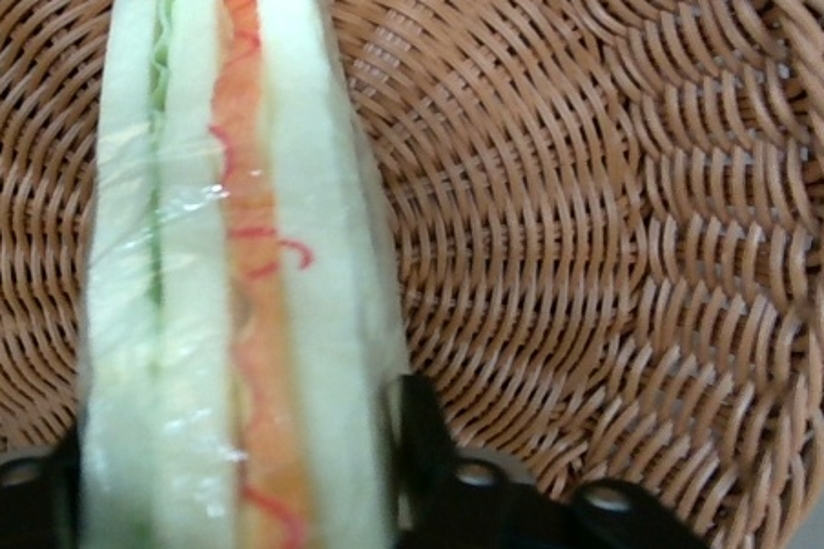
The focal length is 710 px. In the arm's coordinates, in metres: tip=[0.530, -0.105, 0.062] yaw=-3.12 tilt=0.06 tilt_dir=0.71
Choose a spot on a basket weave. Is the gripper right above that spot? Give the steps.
Basket weave: at (611, 190)
Where the gripper would land: (271, 405)
Offset right in the picture ≈ 0.091 m
Offset up in the picture ≈ 0.040 m
Picture right, in the arm's axes = (cos(yaw), sin(yaw)) = (cos(-3.12), sin(-3.12)) = (-1.000, -0.022)
Picture up, in the arm's axes = (-sin(yaw), cos(yaw)) = (0.022, -1.000)
Move = offset right × picture right + offset up × picture up = 0.091 × (-1.000, -0.022) + 0.040 × (0.022, -1.000) = (-0.090, -0.042) m
New position = tip + move = (0.530, -0.105) + (-0.090, -0.042) = (0.440, -0.147) m
Length of the move = √((-0.090)² + (-0.042)²) = 0.099 m
Lined up (within 0.02 m)? 0.099 ≥ 0.02, so no
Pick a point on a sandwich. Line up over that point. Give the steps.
Sandwich: at (237, 316)
Where the gripper would land: (271, 405)
Offset right in the picture ≈ -0.001 m
Offset up in the picture ≈ 0.036 m
Picture right, in the arm's axes = (cos(yaw), sin(yaw)) = (cos(-3.12), sin(-3.12)) = (-1.000, -0.022)
Picture up, in the arm's axes = (-sin(yaw), cos(yaw)) = (0.022, -1.000)
Move = offset right × picture right + offset up × picture up = -0.001 × (-1.000, -0.022) + 0.036 × (0.022, -1.000) = (0.002, -0.036) m
New position = tip + move = (0.530, -0.105) + (0.002, -0.036) = (0.532, -0.141) m
Length of the move = √(0.002² + (-0.036)²) = 0.036 m
Lined up already (within 0.02 m)? 0.036 ≥ 0.02, so no
